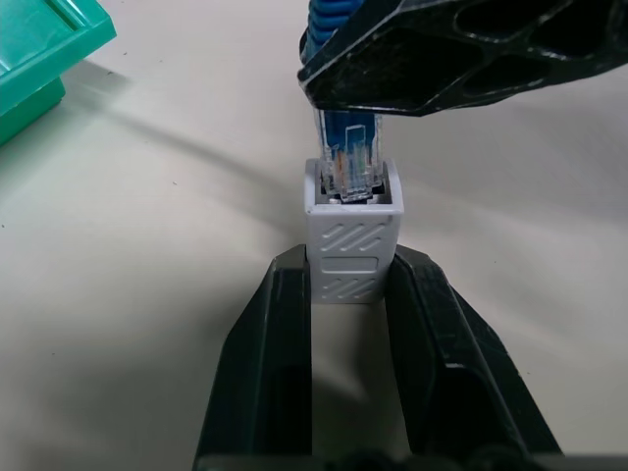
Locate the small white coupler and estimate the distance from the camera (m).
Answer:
[352,246], 0.084 m

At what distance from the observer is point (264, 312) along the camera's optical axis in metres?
0.07

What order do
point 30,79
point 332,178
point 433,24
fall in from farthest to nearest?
point 30,79 > point 332,178 > point 433,24

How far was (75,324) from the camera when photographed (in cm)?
9.6

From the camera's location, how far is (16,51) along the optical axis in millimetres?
110

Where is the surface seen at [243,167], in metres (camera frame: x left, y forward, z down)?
(0.023, 0.130, -0.023)

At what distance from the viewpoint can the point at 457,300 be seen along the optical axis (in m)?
0.07

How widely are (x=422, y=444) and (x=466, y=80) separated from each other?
0.06 meters

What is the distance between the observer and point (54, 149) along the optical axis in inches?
5.29

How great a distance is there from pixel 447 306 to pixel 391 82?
40mm

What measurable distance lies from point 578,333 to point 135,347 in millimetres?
110

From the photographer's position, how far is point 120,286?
10.3cm

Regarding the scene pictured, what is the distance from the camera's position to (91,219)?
116mm

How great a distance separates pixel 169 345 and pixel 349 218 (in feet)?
0.18

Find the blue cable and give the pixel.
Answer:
(345, 162)

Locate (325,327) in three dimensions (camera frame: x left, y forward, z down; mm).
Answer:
(-3, 95, 22)

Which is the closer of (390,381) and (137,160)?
(390,381)

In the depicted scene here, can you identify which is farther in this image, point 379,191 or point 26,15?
point 26,15

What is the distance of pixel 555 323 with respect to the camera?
9.7 centimetres
